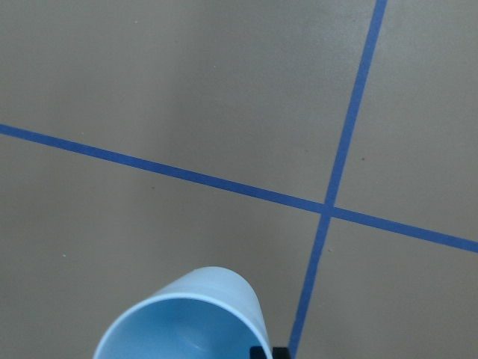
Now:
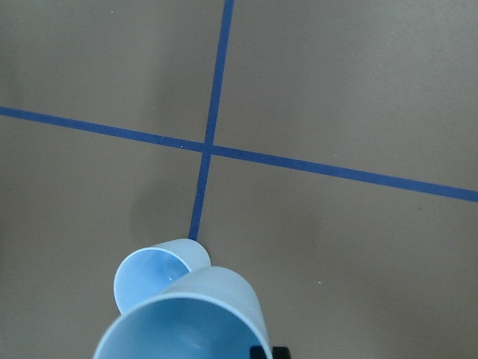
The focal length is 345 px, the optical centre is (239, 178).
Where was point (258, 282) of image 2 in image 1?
[8, 253]
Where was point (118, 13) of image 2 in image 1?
out of view
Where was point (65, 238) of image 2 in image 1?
out of view
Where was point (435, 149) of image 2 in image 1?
[167, 132]
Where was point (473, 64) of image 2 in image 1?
[202, 56]
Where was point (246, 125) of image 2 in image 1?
[3, 99]
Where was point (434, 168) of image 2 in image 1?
[166, 150]
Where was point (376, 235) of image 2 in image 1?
[115, 211]
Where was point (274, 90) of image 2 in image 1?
[30, 67]
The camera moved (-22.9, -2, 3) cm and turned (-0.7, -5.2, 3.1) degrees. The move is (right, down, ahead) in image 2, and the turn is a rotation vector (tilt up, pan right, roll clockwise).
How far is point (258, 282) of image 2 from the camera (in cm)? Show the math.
In image 1: (8, 253)
Lens distortion: small
With the camera's turn undone = (8, 253) rotated by (0.7, 5.2, -3.1) degrees = (55, 256)
Disparity in x = 55 - 258 = -203 px
Pixels from centre = 55 - 239 = -184 px
Depth = (focal length * move right - pixels from centre * move ahead) / disparity = (345 * (-22.9) - (-184) * 3) / (-203) = (-7900.5 - (-552)) / (-203) = -7348.5 / (-203) = 36.2 cm
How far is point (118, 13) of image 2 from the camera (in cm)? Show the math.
In image 1: out of view, so can't triangulate
Depth ~ 37.9 cm
